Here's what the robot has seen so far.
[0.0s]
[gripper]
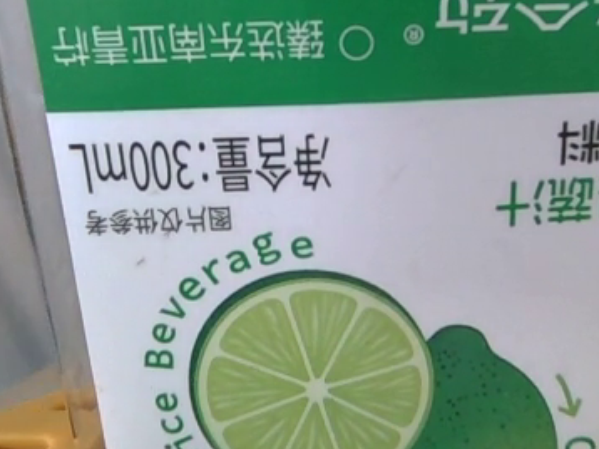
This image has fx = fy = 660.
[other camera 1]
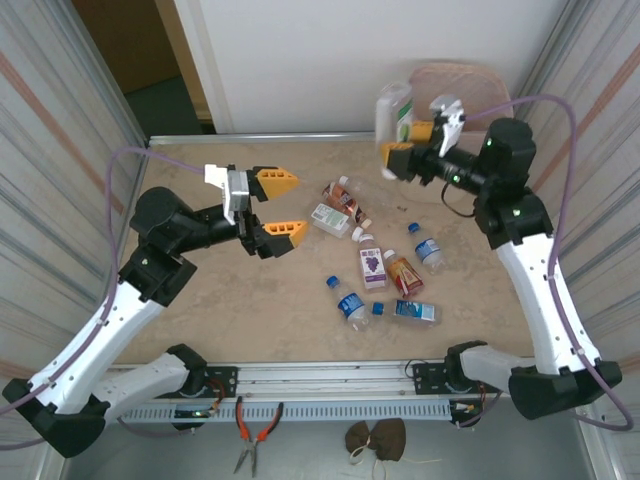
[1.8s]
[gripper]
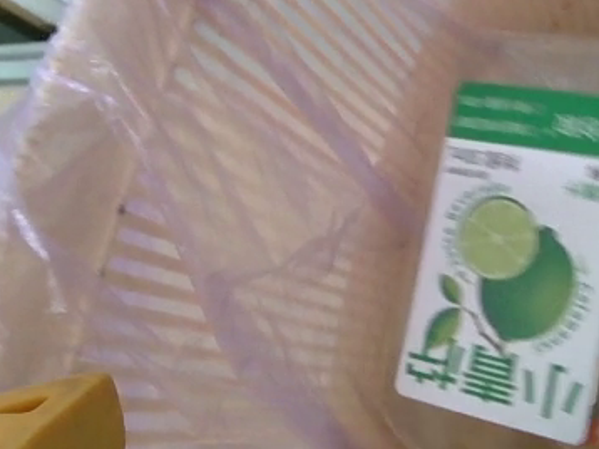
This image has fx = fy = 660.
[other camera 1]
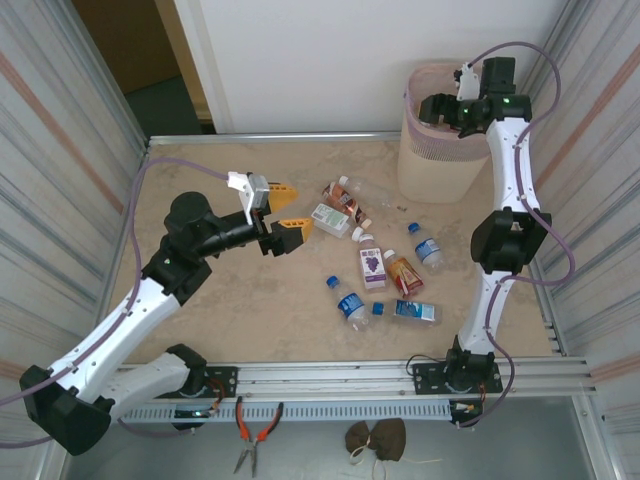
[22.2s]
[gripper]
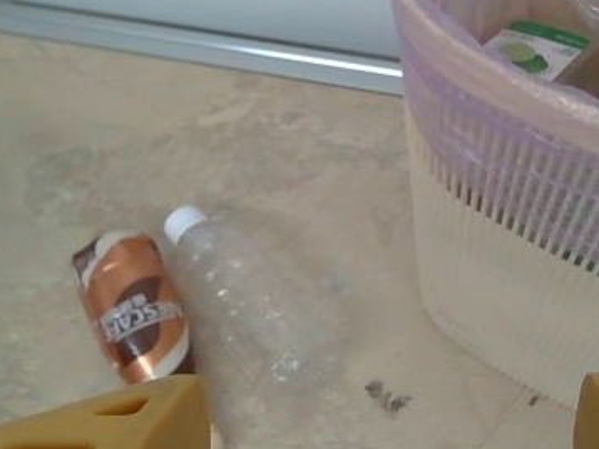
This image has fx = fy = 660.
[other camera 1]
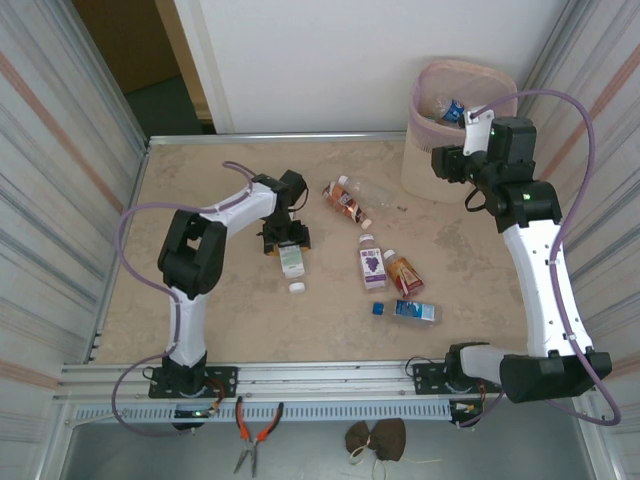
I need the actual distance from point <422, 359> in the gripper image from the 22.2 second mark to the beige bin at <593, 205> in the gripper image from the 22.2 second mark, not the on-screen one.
26.5 centimeters
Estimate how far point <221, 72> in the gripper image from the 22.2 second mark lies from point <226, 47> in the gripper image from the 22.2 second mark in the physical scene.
3.5 centimeters
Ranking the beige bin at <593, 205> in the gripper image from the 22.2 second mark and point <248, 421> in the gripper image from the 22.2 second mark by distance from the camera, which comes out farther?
point <248, 421> in the gripper image from the 22.2 second mark
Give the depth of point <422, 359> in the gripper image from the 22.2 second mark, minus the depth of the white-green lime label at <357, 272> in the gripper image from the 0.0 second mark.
40.8 centimeters
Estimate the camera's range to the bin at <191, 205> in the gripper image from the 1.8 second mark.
12.7 centimeters
